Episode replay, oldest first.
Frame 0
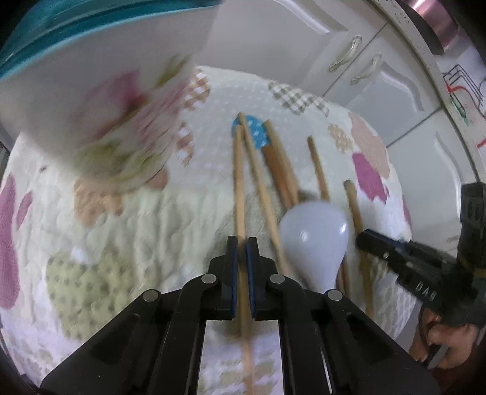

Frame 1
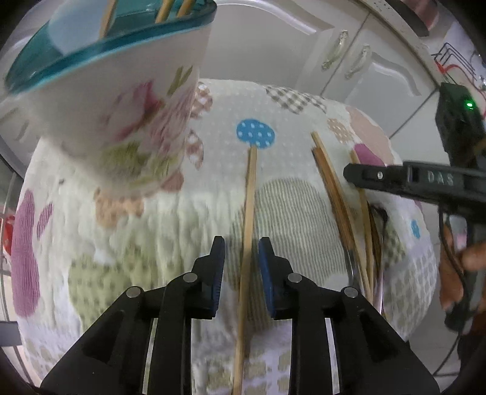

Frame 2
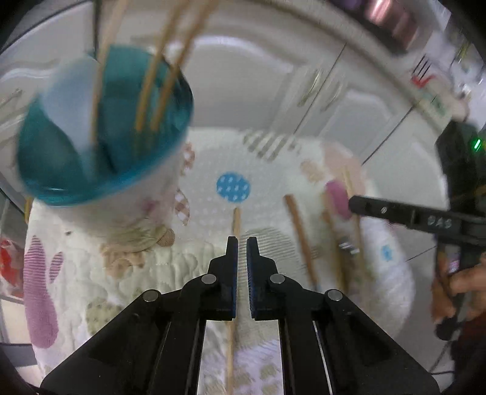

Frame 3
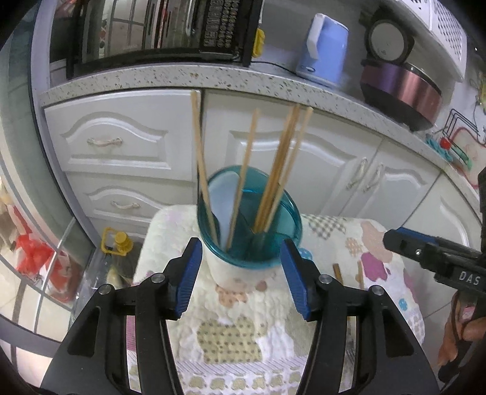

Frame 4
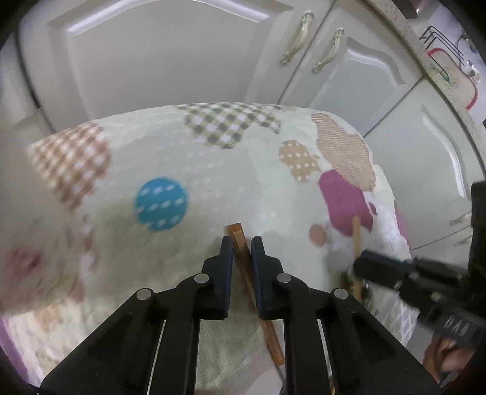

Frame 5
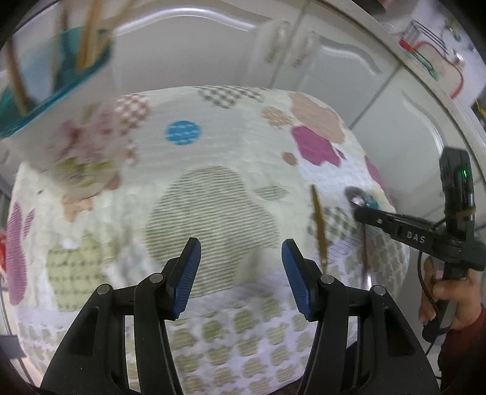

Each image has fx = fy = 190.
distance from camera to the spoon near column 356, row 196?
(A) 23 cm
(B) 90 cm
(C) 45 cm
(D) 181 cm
A
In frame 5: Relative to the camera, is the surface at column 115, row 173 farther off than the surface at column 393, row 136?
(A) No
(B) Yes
A
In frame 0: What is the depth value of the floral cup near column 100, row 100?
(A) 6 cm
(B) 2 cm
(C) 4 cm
C
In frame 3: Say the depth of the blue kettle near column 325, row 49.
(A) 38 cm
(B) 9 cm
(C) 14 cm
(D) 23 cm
A
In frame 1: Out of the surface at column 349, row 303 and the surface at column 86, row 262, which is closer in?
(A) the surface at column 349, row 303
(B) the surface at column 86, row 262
A
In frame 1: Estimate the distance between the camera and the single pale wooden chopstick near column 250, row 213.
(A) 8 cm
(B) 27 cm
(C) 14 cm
C
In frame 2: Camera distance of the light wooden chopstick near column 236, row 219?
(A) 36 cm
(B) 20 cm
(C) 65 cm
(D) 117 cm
B
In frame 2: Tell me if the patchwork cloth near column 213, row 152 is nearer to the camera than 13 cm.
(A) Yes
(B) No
B
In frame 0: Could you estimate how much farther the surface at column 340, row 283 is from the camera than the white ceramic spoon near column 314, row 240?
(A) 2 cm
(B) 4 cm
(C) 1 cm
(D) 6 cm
A
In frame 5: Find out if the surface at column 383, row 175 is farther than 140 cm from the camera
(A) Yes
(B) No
B
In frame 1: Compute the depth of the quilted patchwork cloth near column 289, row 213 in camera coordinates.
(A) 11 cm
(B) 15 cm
B
